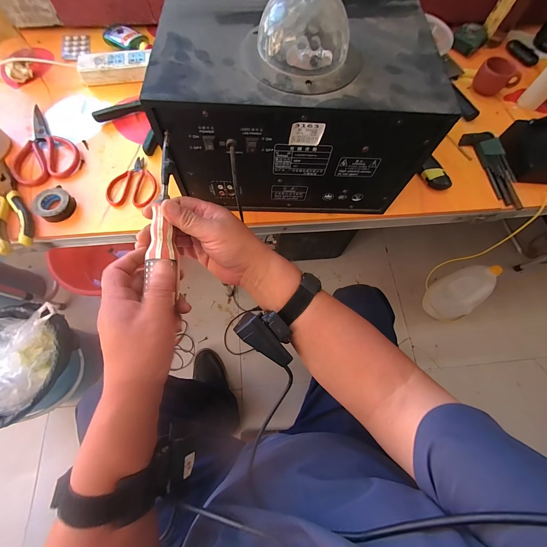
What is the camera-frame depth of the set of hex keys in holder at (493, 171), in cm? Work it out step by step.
Opposite edges: (465, 133), (521, 209)
Physical size parallel to the image plane ≈ 18.3 cm
Size in the image = √((521 - 465)² + (209 - 133)²) = 94 px
Focal length ≈ 250 px
Distance from the camera = focal length · physical size / size in the image = 250 · 18.3 / 94 = 48.7 cm
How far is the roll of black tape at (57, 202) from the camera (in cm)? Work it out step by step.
Opposite edges: (32, 204), (76, 204)
Physical size parallel to the image plane ≈ 7.3 cm
Size in the image = 76 - 32 = 44 px
Distance from the camera = focal length · physical size / size in the image = 250 · 7.3 / 44 = 41.5 cm
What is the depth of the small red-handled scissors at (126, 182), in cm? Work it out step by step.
Opposite edges: (112, 206), (150, 172)
Physical size parallel to the image plane ≈ 9.0 cm
Size in the image = √((150 - 112)² + (206 - 172)²) = 51 px
Distance from the camera = focal length · physical size / size in the image = 250 · 9.0 / 51 = 44.1 cm
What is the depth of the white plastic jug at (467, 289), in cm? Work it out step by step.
Opposite edges: (422, 308), (503, 270)
Physical size parallel to the image plane ≈ 29.4 cm
Size in the image = √((503 - 422)² + (308 - 270)²) = 89 px
Distance from the camera = focal length · physical size / size in the image = 250 · 29.4 / 89 = 82.6 cm
